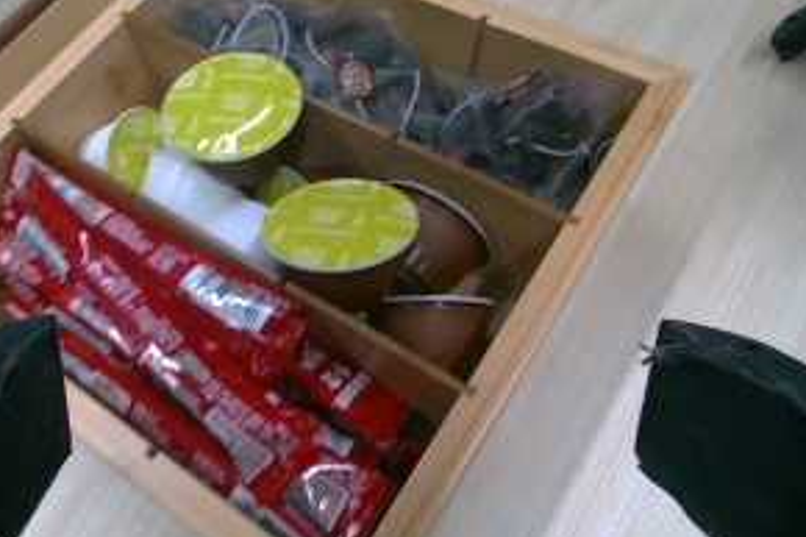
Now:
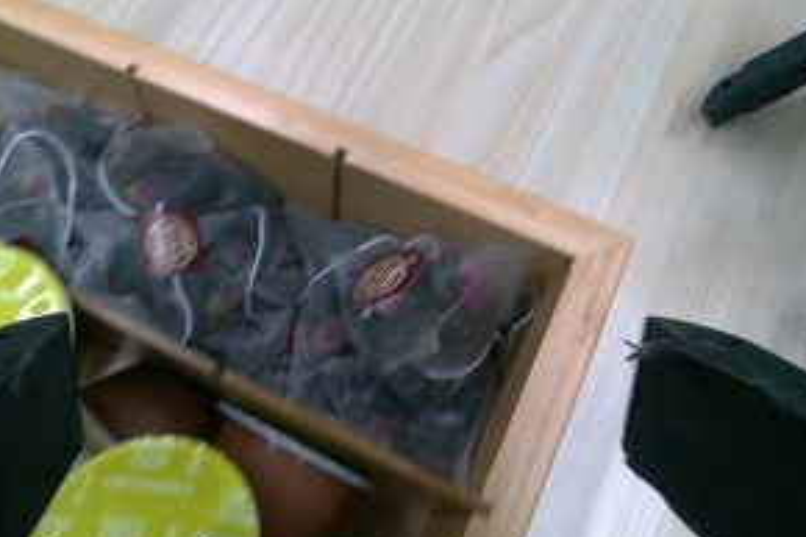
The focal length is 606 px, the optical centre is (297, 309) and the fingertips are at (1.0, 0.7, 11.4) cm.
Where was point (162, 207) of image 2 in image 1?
[352, 55]
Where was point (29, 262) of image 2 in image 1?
[274, 62]
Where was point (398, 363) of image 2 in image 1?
[518, 139]
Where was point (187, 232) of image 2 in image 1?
[367, 74]
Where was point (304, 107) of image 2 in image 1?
out of view
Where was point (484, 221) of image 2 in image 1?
[585, 60]
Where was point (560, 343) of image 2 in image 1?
[635, 131]
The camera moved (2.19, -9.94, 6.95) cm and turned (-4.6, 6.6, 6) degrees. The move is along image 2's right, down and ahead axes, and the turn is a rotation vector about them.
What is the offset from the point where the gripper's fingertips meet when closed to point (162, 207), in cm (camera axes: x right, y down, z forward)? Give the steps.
In image 1: (352, 55)
Lens distortion: small
With the camera's turn undone = (352, 55) rotated by (4.6, -6.6, -6) degrees = (252, -5)
Shift in y = -5 - 207 = -212 px
Pixels from centre = -5 - 309 = -314 px
Depth = (focal length × move down - pixels from centre × move ahead) / shift = (606 × (-9.94) - (-314) × 6.95) / (-212) = (-6023.64 - (-2182.3)) / (-212) = -3841.34 / (-212) = 18.1 cm
Right of the camera = (x - centre x) × depth / focal length = (162 - 297) × 18.1 / 606 = -4.0 cm
Down from the camera = (y - centre y) × depth / focal length = (207 - 309) × 18.1 / 606 = -3.0 cm
Offset = (right, down, depth) - fingertips = (-4.0, -3.0, 18.1) - (1.0, 0.7, 11.4) = (-5.0, -3.7, 6.7) cm
Would closing now pinch that exact spot? no
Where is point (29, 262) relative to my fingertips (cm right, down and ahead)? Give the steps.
In image 1: (274, 62)
Lens distortion: small
With the camera's turn undone = (274, 62) rotated by (4.6, -6.6, -6) degrees = (172, 7)
Shift in y = 7 - 262 = -255 px
Pixels from centre = 7 - 309 = -302 px
Depth = (focal length × move down - pixels from centre × move ahead) / shift = (606 × (-9.94) - (-302) × 6.95) / (-255) = (-6023.64 - (-2098.9)) / (-255) = -3924.74 / (-255) = 15.4 cm
Right of the camera = (x - centre x) × depth / focal length = (29 - 297) × 15.4 / 606 = -6.8 cm
Down from the camera = (y - centre y) × depth / focal length = (262 - 309) × 15.4 / 606 = -1.2 cm
Offset = (right, down, depth) - fingertips = (-6.8, -1.2, 15.4) - (1.0, 0.7, 11.4) = (-7.8, -1.9, 4.0) cm
Would closing now pinch that exact spot? no
